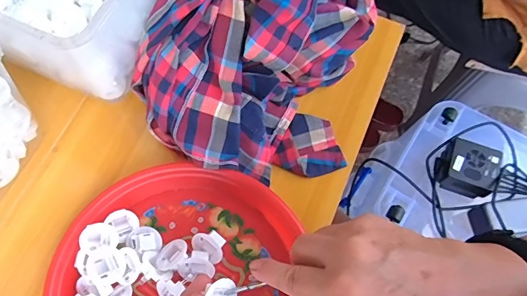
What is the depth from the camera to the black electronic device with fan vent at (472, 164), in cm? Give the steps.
Edge pixels: (435, 159), (497, 180)
Real span across the view ≈ 10.7 cm
Span in pixels = √((497 - 435)² + (180 - 159)²) = 65 px
Focal length ≈ 400 px
Depth = focal length × real span / span in pixels = 400 × 10.7 / 65 = 65.8 cm
